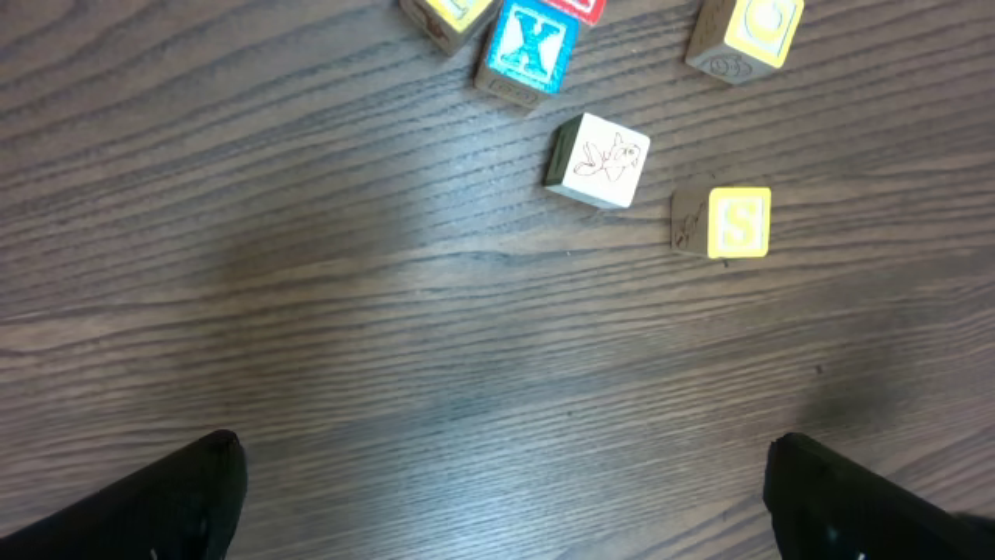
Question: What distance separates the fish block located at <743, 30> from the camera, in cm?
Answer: 20.5

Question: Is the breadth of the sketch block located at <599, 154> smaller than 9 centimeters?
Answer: yes

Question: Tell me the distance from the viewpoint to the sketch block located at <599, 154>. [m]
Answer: 0.201

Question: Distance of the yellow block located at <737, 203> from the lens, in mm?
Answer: 215

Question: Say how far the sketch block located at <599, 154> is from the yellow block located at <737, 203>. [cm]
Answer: 6.6

